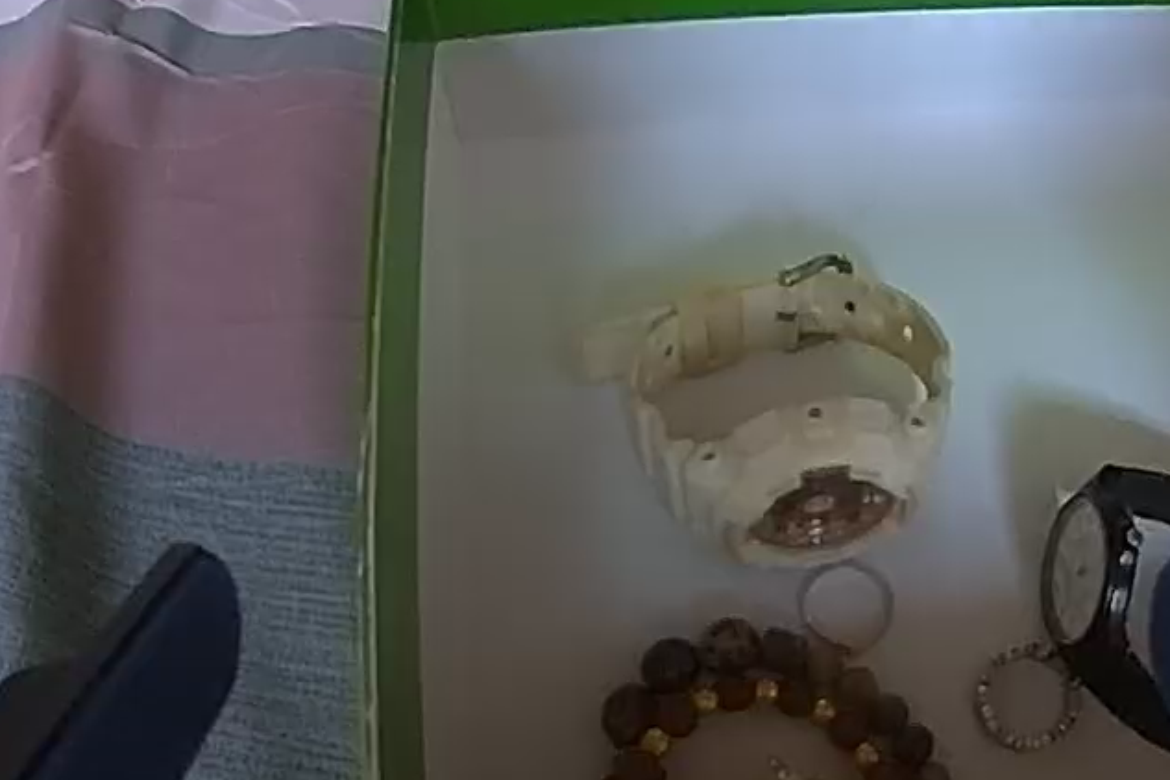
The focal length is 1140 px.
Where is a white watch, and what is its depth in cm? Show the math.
Pixel: (817, 477)
Opposite edges: (644, 465), (951, 368)
Span in pixels = √((951 - 644)² + (465 - 368)²) = 322 px
True span ≈ 6.2 cm
Depth = focal length × true span / span in pixels = 1140 × 6.2 / 322 = 22.0 cm
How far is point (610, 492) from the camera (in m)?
0.233
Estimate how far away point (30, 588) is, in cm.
19.9
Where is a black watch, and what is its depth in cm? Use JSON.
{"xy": [1095, 536], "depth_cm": 20.3}
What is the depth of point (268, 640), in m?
0.211
